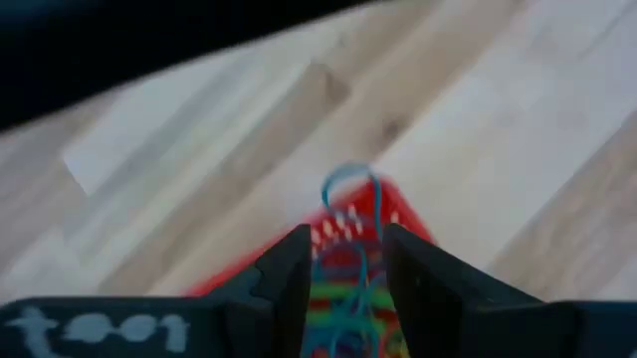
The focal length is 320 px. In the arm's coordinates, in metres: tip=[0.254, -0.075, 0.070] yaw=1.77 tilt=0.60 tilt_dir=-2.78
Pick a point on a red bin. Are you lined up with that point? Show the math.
Red bin: pixel (349, 224)
Spot straight below the gripper: (353, 247)
Gap right in the image ≈ -0.002 m
Gap up in the image ≈ 0.014 m
Image right, in the arm's axes = (cos(yaw), sin(yaw)) = (cos(1.77), sin(1.77)) = (-0.198, 0.980)
Image up, in the arm's axes = (-sin(yaw), cos(yaw)) = (-0.980, -0.198)
Move = gap right × image right + gap up × image up = -0.002 × (-0.198, 0.980) + 0.014 × (-0.980, -0.198) = (-0.013, -0.005) m
Target = tip + move = (0.254, -0.075) + (-0.013, -0.005) = (0.241, -0.080) m
Distance to move = √((-0.013)² + (-0.005)²) = 0.014 m
Lined up (within 0.02 m)? 0.014 < 0.02, so yes
